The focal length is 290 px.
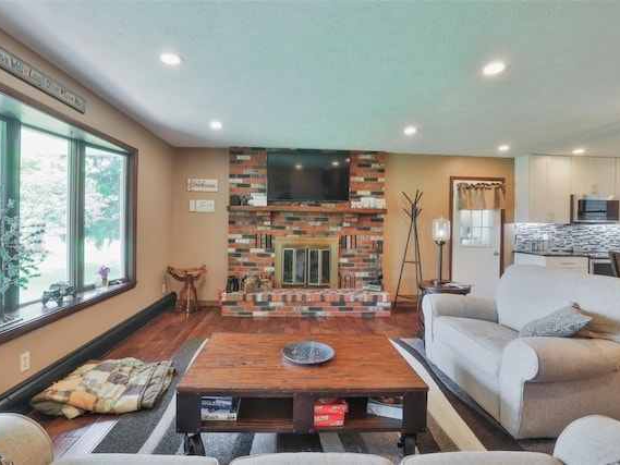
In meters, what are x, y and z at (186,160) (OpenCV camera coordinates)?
(-1.83, -1.07, 4.26)

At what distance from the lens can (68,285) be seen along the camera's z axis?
2345 mm

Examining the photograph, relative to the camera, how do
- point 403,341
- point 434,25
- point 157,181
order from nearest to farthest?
point 434,25, point 403,341, point 157,181

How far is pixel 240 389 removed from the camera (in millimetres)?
1365

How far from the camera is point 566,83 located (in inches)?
88.8

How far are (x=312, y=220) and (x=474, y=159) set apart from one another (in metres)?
2.74

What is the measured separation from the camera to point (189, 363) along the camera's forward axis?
2.47 m

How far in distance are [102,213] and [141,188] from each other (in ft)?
1.80

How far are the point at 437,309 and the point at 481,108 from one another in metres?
1.88

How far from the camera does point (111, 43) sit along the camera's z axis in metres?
1.75

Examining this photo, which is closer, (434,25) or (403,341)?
(434,25)

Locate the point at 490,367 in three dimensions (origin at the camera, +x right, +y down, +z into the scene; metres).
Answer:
(1.07, 0.81, 1.77)

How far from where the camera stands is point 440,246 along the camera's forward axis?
337 centimetres

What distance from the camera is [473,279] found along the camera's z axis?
4.63 meters

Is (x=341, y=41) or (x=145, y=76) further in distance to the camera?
(x=145, y=76)

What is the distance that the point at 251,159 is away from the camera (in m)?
4.28

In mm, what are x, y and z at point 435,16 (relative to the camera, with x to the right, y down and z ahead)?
(654, -1133, 1551)

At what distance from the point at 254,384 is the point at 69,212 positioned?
237 centimetres

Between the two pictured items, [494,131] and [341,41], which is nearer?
[341,41]

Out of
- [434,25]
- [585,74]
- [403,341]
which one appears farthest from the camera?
[403,341]

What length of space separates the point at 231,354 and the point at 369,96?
7.38 feet

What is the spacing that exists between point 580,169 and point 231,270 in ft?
17.9

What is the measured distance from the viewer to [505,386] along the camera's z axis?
1663 mm
